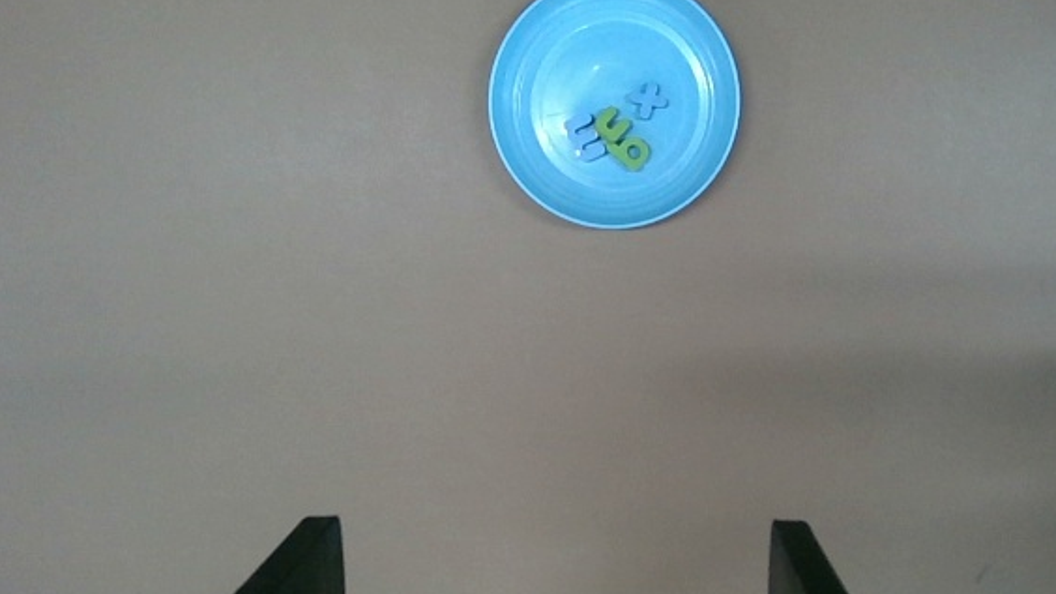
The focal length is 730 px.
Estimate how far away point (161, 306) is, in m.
0.626
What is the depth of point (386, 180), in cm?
61.0
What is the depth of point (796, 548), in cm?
13.5
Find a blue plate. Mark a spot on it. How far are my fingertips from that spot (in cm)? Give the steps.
Where the fingertips would meet: pixel (555, 561), depth ≈ 16.4 cm
Blue plate: pixel (560, 175), depth ≈ 59.8 cm
Ahead = object depth - fingertip depth = 59.8 - 16.4 = 43.4 cm
Right of the fingertips ≈ -2.3 cm
Down from the fingertips ≈ -15.4 cm
Distance = sqrt(ahead^2 + right^2 + down^2) = sqrt(43.4^2 + (-2.3)^2 + (-15.4)^2) = 46.1 cm
